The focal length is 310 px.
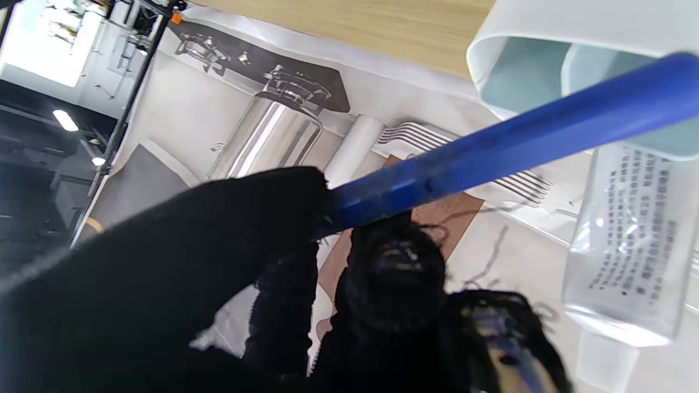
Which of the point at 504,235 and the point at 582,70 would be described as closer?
the point at 582,70

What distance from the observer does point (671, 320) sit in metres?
0.099

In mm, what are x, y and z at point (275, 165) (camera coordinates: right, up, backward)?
(-151, 63, -628)

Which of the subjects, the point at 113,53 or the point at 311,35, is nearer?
the point at 311,35

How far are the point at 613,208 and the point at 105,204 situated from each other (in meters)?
1.213

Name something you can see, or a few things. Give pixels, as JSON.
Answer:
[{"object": "clear tube", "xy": [630, 241]}]

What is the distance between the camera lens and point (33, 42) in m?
4.470

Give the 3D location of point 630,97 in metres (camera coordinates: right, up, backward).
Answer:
(0.067, 0.023, -0.075)

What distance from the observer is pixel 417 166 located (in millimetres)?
97

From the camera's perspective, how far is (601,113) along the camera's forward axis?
0.254 ft

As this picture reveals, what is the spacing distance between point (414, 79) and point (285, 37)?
1.146 feet

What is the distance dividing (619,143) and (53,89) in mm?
6855

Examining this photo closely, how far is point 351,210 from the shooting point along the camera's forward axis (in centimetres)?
9.9

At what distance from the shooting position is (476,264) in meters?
0.460

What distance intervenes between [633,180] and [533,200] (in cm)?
36.0

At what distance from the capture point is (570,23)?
0.316ft

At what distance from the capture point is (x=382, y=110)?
557mm

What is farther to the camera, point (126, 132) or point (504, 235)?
point (126, 132)
